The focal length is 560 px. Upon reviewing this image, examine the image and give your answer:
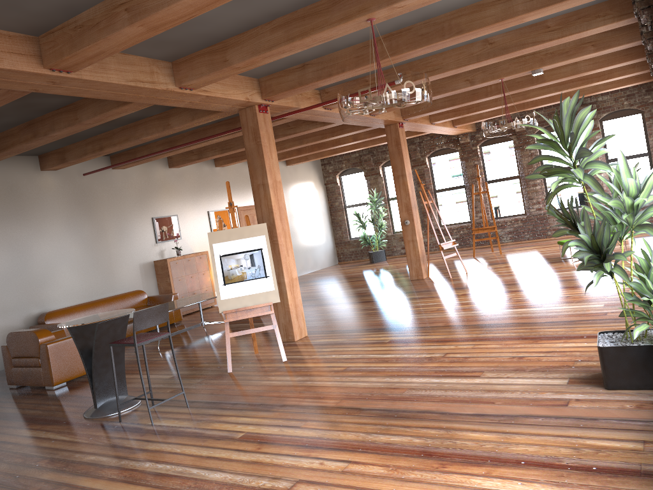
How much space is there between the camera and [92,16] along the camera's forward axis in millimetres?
4312

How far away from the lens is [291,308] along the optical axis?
7.27 metres

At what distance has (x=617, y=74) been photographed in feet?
33.6

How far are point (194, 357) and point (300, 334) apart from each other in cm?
140

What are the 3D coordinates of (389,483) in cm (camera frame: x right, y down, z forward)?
(35, 147, 314)

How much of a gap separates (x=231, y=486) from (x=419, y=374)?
2.12 meters

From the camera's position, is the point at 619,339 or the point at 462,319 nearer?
the point at 619,339

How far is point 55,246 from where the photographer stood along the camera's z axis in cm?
984

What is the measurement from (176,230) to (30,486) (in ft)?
27.9

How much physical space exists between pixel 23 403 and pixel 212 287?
602cm

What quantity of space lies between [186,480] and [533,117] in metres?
6.82

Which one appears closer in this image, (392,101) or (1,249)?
(392,101)

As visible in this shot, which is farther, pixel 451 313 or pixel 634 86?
pixel 634 86

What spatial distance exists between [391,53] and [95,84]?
3.07 m

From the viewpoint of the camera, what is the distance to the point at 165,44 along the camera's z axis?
17.7ft

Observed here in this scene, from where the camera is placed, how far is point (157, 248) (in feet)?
38.5

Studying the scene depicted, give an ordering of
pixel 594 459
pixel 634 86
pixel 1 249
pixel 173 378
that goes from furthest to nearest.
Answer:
pixel 634 86 > pixel 1 249 > pixel 173 378 > pixel 594 459

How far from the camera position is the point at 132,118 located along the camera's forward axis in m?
8.19

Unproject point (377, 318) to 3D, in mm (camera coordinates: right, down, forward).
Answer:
(710, 1388, 7910)

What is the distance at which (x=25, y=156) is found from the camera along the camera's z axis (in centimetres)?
961

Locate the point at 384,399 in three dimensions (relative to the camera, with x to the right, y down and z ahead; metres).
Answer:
(0.47, 1.44, 4.51)

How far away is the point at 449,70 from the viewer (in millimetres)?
7376

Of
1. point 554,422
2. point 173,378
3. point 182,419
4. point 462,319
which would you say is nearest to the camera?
point 554,422
